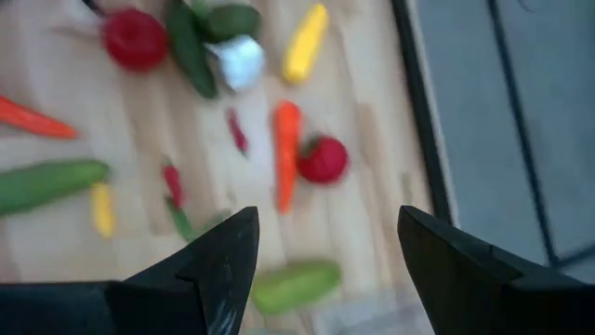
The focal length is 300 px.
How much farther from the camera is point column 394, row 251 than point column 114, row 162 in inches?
roughly 4.2 in
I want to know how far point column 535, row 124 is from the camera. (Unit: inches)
roughly 68.6 in
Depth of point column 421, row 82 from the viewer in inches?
roughly 18.9 in
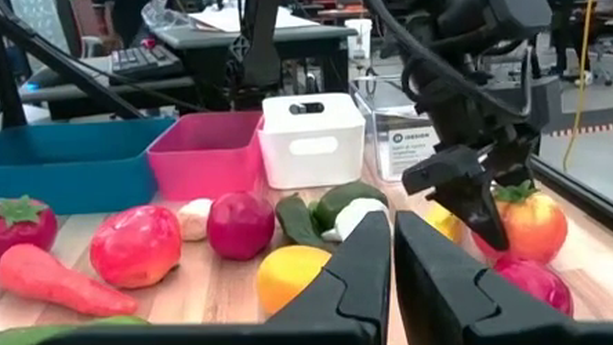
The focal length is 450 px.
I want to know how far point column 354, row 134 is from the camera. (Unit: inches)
roughly 21.7 in
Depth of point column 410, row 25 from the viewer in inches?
roughly 14.9 in
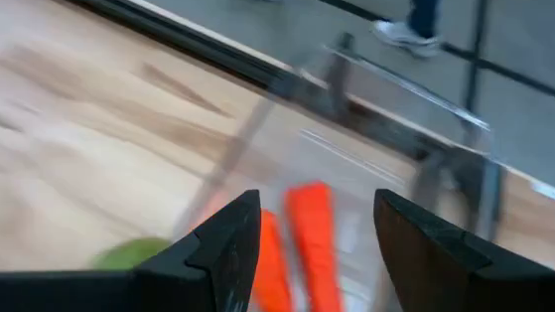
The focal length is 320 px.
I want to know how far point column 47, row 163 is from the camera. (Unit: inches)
roughly 10.7 in
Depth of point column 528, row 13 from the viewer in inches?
roughly 74.6 in
